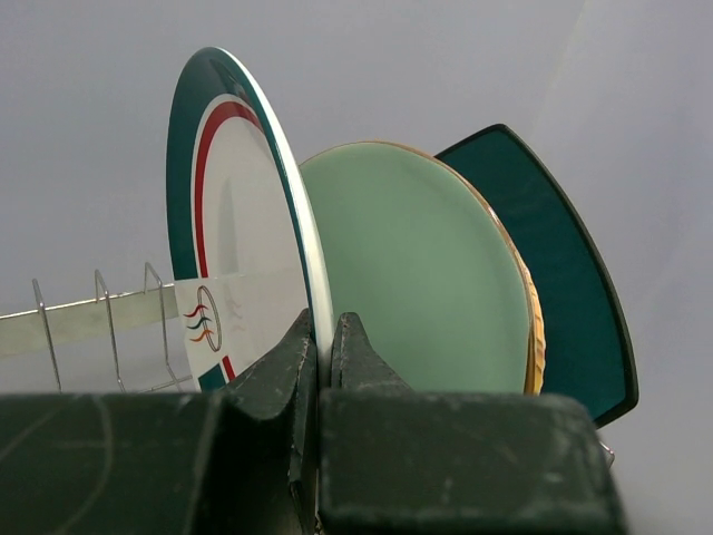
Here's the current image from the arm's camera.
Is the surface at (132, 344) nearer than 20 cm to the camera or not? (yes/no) No.
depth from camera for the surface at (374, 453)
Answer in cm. About 3.1 cm.
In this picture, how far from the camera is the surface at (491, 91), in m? About 0.533 m.
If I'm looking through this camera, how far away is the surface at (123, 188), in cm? About 32.1 cm.
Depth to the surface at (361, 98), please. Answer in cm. About 42.3 cm.
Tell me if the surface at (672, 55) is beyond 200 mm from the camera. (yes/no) Yes.
